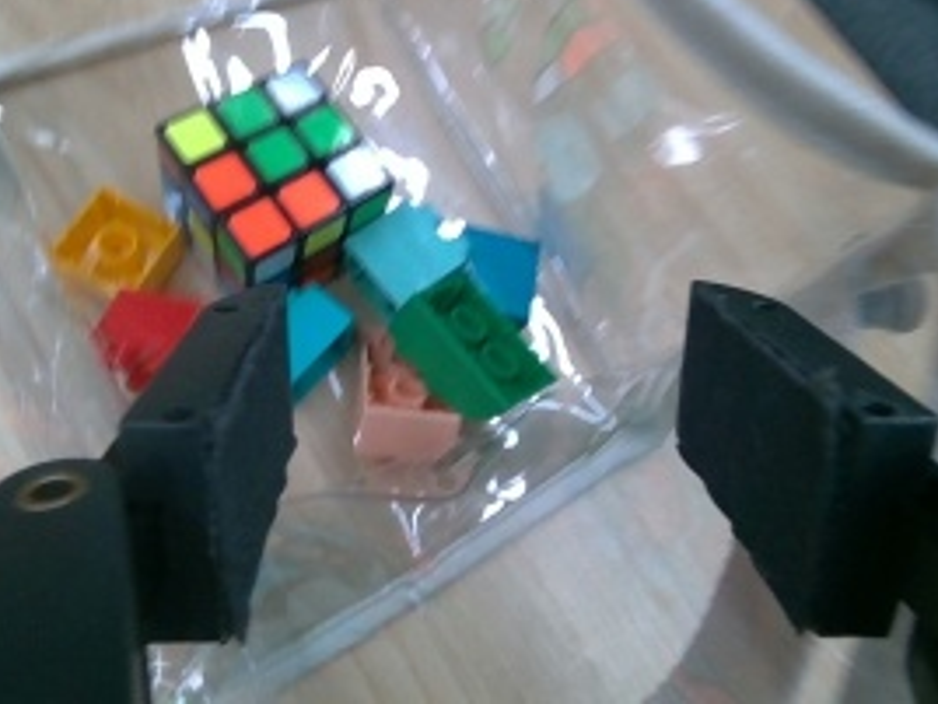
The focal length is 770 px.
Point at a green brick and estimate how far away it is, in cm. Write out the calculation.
Position in the image: (470, 344)
Endpoints: (419, 296), (512, 405)
Size in pixels = sqrt((512 - 419)^2 + (405 - 296)^2) = 143 px
Actual size: about 4.5 cm
Depth = focal length * actual size / size in pixels = 770 * 4.5 / 143 = 24.2 cm
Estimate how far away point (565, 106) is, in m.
0.346
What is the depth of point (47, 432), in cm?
24.8
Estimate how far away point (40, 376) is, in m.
0.254
